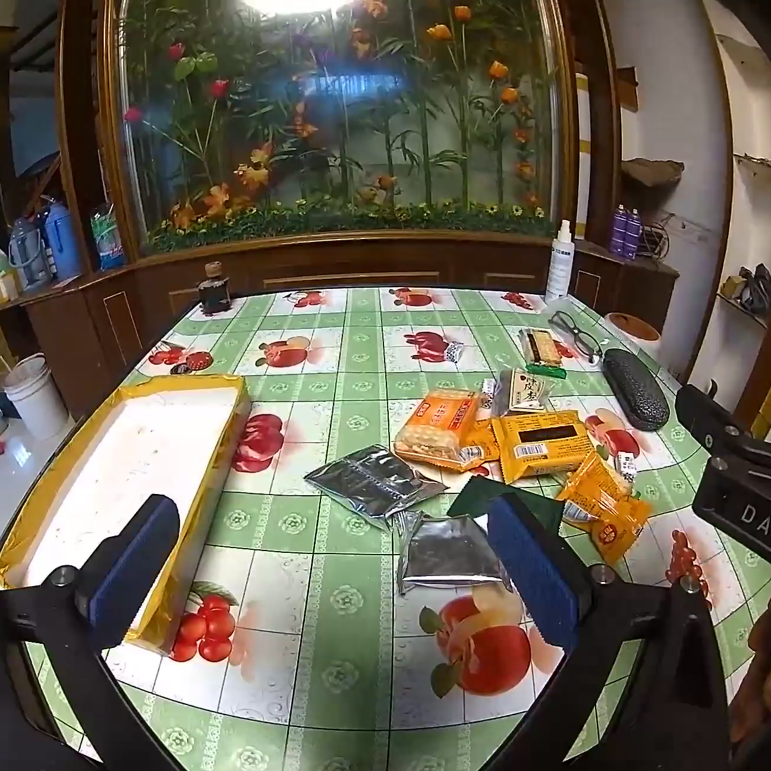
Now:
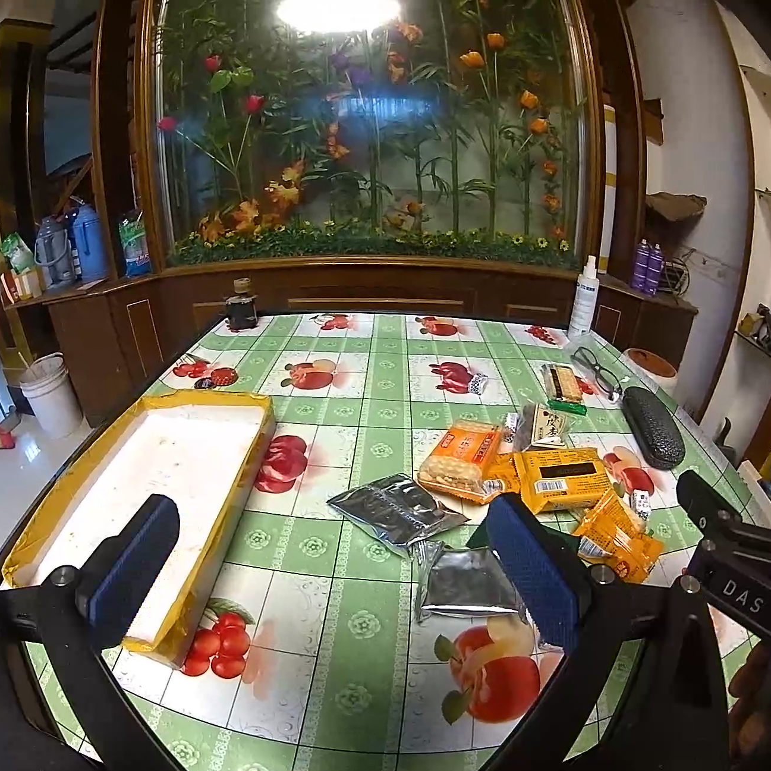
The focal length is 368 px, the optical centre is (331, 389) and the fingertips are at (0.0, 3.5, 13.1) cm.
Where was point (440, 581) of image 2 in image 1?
[420, 551]
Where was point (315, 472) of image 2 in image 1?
[291, 449]
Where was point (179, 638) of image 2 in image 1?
[164, 623]
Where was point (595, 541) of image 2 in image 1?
[580, 504]
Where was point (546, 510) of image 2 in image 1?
[527, 475]
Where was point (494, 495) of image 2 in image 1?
[474, 463]
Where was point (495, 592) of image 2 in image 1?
[478, 560]
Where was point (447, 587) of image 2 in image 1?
[428, 557]
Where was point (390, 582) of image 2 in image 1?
[371, 555]
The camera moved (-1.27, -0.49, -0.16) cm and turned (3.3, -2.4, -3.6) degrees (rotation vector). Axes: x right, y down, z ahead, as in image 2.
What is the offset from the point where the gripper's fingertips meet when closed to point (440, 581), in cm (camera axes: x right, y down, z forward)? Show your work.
In image 1: (420, 551)
Lens distortion: too large to triangulate
Estimated depth ≈ 22.6 cm
Right of the camera ≈ 7.7 cm
Down from the camera ≈ 13.6 cm
From the fingertips = (right, down, depth) - fingertips = (7.7, 13.6, 22.6) - (0.0, 3.5, 13.1) = (7.7, 10.1, 9.5) cm
If I closed now, would that point be between the fingertips? no
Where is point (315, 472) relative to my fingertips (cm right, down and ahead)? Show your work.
In image 1: (291, 449)
Lens distortion: small
With the camera's turn undone = (291, 449) rotated by (-3.3, 2.4, 3.6) degrees = (302, 469)
Parallax in x = 302 - 315 = -13 px
Pixels from centre = 302 - 331 = -29 px
Depth = (focal length · move right - pixels from centre · move ahead) / parallax = (368 · (-1.27) - (-29) · (-0.16)) / (-13) = (-467.36 - 4.64) / (-13) = -472 / (-13) = 36.3 cm
Right of the camera ≈ -1.7 cm
Down from the camera ≈ 8.4 cm
From the fingertips = (right, down, depth) - fingertips = (-1.7, 8.4, 36.3) - (0.0, 3.5, 13.1) = (-1.7, 4.9, 23.2) cm
If I closed now, would that point be between the fingertips? no
